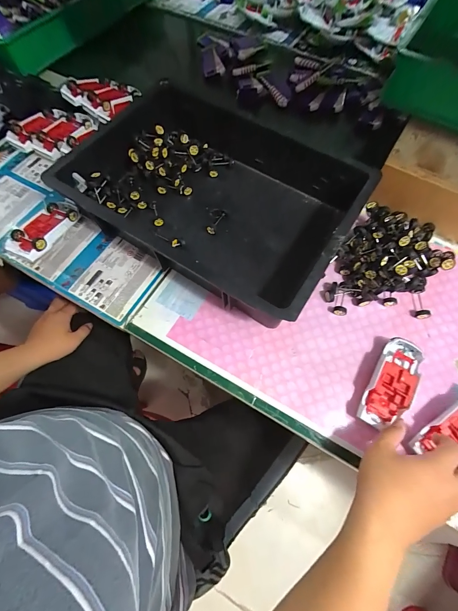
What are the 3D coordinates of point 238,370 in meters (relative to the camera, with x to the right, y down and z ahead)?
(0.015, 0.098, 0.417)

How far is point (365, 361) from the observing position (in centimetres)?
41.6

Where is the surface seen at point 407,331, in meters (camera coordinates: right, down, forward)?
(0.283, 0.041, 0.439)

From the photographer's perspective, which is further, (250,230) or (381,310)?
(250,230)

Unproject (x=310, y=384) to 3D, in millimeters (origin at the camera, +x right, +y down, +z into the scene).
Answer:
(119, 116, 405)

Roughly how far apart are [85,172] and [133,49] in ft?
1.91

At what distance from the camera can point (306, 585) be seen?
0.908 feet

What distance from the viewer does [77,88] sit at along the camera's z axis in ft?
1.95

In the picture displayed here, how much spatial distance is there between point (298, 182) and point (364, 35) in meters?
0.56

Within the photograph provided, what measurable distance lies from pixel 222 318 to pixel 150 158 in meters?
0.31

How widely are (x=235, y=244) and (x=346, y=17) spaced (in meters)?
0.74

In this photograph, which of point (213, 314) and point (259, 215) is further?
point (259, 215)

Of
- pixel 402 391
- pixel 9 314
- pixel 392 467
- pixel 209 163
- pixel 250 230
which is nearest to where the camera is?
pixel 392 467

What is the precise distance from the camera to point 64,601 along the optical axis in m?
0.17

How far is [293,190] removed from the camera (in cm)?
54.4

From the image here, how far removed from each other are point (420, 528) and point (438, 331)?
0.924ft

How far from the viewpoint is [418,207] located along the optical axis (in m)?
0.49

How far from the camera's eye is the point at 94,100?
598 millimetres

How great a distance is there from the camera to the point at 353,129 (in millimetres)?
675

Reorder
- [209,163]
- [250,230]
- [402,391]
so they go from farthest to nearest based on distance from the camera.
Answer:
1. [209,163]
2. [250,230]
3. [402,391]

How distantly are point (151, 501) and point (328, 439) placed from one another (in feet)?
0.78

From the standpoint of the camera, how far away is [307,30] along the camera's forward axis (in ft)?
2.52

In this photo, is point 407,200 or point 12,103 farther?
point 12,103
